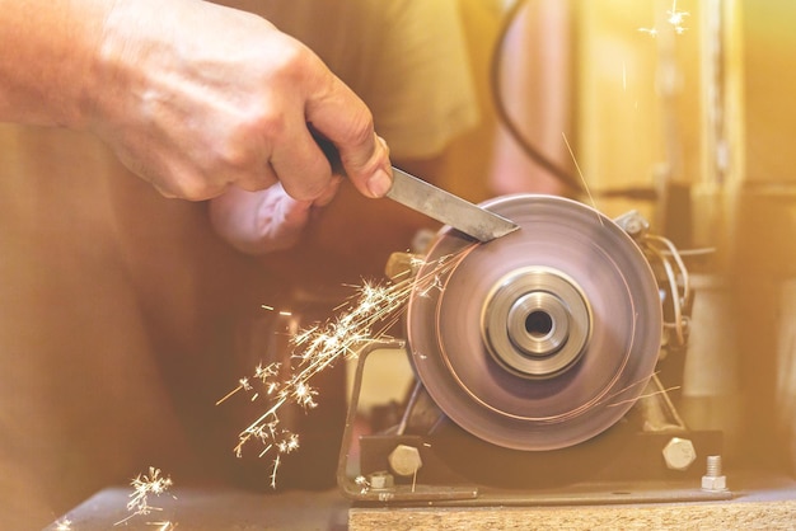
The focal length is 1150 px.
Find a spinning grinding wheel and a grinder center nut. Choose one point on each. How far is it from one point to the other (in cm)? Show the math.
Spinning grinding wheel: at (537, 325), depth ≈ 64.0 cm
Grinder center nut: at (535, 323), depth ≈ 64.0 cm
Offset in the image plane ≈ 0.2 cm
Depth offset = 64.0 − 64.0 = 0.0 cm
Total distance = √(offset in the image plane² + depth offset²) = √(0.2² + 0.0²) = 0.2 cm
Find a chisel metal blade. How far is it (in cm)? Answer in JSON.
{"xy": [448, 207], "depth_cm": 63.6}
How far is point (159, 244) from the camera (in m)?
0.783
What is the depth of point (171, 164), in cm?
59.8
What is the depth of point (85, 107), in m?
0.603
